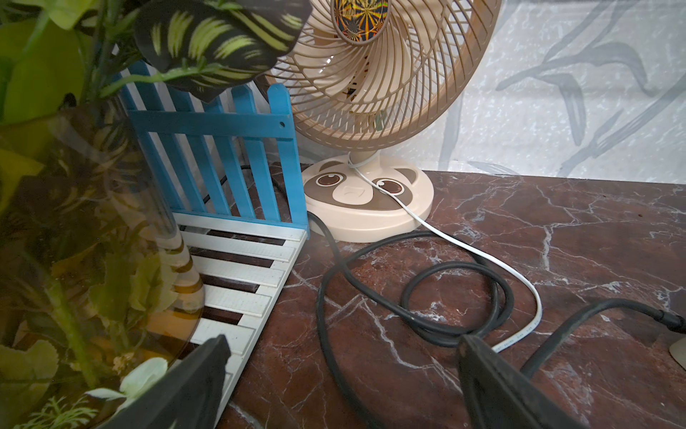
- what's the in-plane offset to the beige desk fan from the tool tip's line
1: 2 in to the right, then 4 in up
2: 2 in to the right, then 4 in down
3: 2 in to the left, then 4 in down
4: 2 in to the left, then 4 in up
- 1: 2 in to the right, then 4 in up
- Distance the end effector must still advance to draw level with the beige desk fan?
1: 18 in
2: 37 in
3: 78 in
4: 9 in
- 4: 9 in
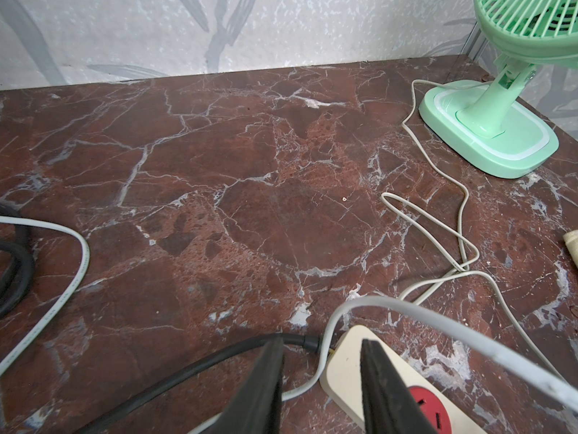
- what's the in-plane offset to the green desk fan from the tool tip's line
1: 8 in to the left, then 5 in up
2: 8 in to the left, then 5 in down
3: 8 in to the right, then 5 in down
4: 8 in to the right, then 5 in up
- 4: 8 in to the right, then 5 in up
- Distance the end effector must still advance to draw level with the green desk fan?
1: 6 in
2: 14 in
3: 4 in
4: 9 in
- 4: 9 in
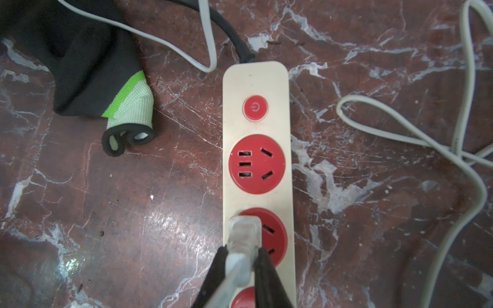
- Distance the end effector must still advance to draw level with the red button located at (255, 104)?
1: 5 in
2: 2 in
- 2: 2 in
